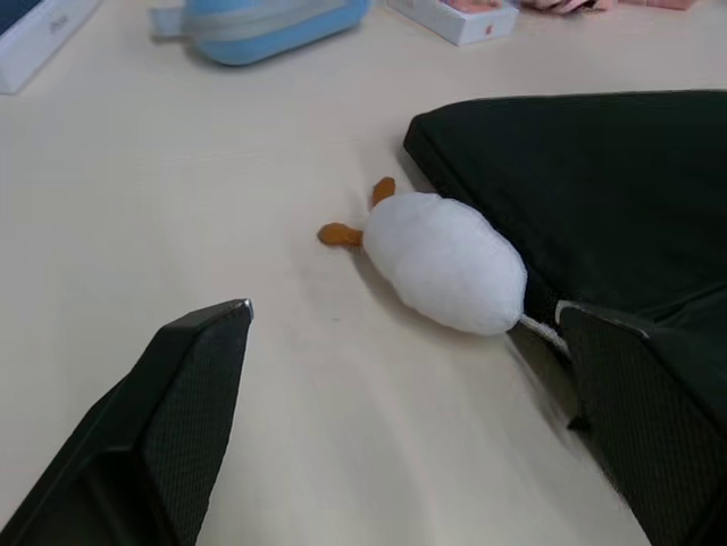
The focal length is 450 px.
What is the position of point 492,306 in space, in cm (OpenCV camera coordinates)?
(5.8, 1.6, 20.5)

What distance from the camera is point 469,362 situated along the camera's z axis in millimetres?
200

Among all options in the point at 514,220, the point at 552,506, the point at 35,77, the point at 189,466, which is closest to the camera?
the point at 189,466

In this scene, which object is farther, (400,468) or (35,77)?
(35,77)

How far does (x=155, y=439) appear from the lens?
59mm

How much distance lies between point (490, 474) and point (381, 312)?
0.084 m

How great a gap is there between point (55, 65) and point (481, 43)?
41.1 centimetres

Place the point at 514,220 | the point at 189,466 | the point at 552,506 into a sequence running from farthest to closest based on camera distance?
the point at 514,220, the point at 552,506, the point at 189,466

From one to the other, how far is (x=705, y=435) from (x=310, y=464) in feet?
0.430

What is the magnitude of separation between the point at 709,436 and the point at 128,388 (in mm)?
81

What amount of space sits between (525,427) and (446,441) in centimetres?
3.4

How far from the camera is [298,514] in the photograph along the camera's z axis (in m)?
0.150

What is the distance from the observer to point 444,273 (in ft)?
0.686

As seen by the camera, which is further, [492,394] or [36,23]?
[36,23]

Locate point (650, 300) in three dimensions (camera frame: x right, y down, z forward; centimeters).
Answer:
(12.5, 1.3, 19.5)

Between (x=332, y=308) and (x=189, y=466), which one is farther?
(x=332, y=308)

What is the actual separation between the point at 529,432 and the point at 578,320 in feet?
0.343

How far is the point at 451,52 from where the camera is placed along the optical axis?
46.4cm

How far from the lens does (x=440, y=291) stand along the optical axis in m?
0.209

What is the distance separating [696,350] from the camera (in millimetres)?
68

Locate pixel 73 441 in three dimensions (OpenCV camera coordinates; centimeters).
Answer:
(-3.9, 2.3, 5.9)

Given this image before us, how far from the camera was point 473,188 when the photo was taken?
0.258 metres

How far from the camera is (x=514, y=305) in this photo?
0.207 meters
